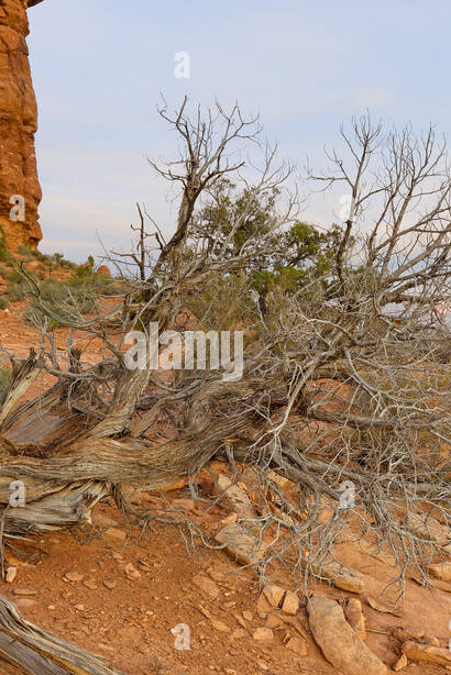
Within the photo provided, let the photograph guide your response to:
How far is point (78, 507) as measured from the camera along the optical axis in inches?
132

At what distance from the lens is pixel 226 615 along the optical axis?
3.34m

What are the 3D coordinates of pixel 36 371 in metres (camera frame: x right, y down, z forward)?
(-1.16, 0.22, 3.78)

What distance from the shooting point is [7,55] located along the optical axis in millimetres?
22727

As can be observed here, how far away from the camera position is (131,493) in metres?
3.99

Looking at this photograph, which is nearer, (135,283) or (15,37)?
(135,283)

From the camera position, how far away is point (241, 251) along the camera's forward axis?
13.7 feet

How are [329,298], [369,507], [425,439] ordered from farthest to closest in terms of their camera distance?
[425,439] → [329,298] → [369,507]

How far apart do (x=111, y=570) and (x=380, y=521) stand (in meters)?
1.53

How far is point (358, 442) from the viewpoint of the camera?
4403 mm

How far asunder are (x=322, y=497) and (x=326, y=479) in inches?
4.2

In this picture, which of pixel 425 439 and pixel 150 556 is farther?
pixel 425 439

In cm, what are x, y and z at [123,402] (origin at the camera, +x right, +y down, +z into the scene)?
(-61, 40, 368)

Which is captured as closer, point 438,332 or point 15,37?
point 438,332

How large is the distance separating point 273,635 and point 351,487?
90 centimetres

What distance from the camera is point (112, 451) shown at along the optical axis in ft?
11.8

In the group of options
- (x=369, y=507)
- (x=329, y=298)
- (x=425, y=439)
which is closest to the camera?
(x=369, y=507)

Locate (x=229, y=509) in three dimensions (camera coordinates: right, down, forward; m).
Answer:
(0.02, 1.26, 4.46)

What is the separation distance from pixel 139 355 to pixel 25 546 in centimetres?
133

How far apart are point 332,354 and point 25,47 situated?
81.4ft

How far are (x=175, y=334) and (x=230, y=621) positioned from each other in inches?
68.7

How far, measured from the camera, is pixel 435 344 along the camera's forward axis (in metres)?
3.99

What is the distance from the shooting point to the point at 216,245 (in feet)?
13.4
